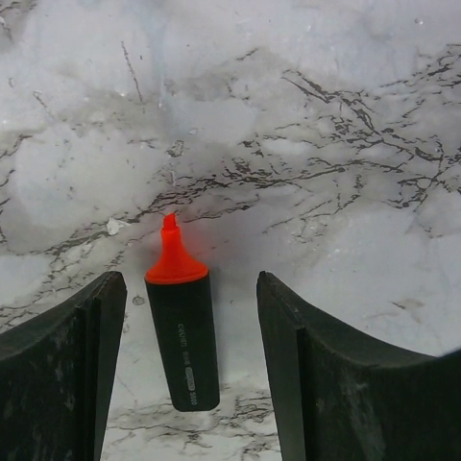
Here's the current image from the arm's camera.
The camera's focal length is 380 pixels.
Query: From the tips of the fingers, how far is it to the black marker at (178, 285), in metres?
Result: 0.008 metres
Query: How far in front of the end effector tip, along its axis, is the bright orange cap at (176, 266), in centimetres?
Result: 0.9 centimetres
